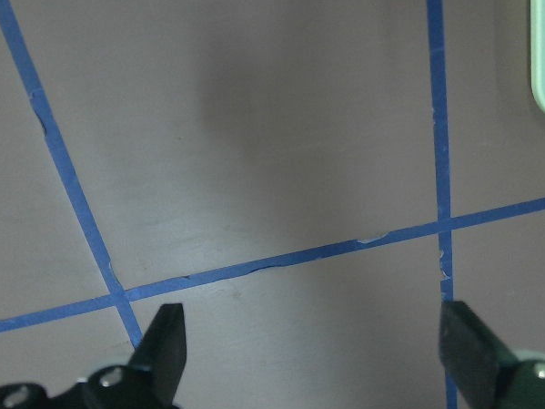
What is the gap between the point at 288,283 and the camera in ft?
1.022

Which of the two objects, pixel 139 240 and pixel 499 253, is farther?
pixel 499 253

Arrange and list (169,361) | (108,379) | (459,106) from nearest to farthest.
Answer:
(108,379) < (169,361) < (459,106)

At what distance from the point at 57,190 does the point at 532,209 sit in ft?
1.078

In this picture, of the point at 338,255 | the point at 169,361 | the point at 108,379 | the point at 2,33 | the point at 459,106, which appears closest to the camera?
the point at 108,379

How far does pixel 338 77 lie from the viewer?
26.3 centimetres

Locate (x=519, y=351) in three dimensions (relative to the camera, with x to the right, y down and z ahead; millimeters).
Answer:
(209, 124, 354)

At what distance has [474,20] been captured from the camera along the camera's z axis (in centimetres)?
25.6

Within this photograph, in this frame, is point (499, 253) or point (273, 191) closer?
point (273, 191)

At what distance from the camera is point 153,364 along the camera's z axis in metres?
0.110

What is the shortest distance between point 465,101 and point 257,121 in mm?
136

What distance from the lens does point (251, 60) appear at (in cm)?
25.5

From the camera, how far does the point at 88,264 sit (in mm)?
295

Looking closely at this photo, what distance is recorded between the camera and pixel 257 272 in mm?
306

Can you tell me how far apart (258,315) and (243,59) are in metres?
0.181

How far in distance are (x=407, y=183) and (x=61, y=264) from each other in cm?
24.3

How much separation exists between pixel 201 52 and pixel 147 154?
7.1 centimetres

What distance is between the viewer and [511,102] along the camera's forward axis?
0.907 ft

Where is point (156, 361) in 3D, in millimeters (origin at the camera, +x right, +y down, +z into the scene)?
(-30, 41, 111)

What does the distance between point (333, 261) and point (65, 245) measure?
185 mm

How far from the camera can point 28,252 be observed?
288 millimetres

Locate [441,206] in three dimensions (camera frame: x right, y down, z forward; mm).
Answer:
(120, 1, 299)

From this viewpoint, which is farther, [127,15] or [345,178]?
[345,178]
